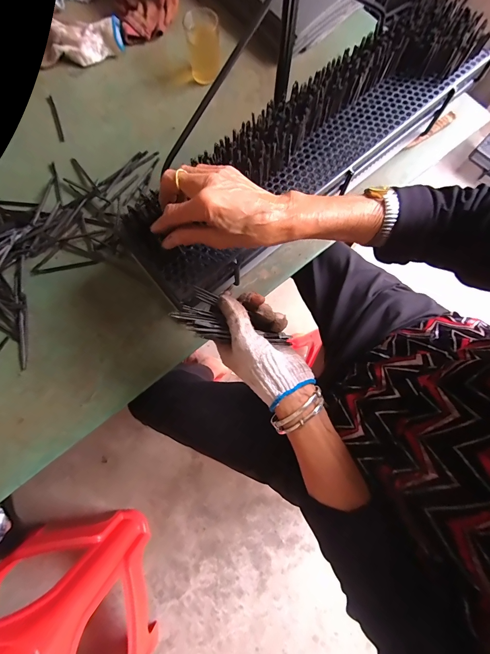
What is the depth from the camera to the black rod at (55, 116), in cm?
53.2
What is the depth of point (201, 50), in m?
0.487
